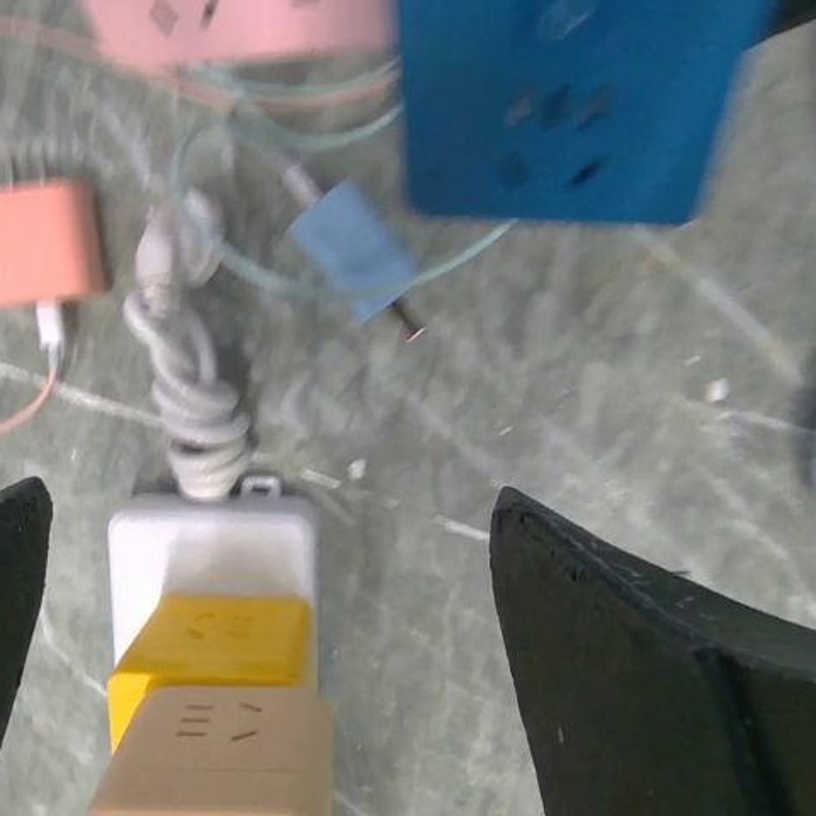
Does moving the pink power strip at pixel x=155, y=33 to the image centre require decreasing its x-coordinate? no
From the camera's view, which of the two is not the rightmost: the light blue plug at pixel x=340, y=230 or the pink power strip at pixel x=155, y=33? the pink power strip
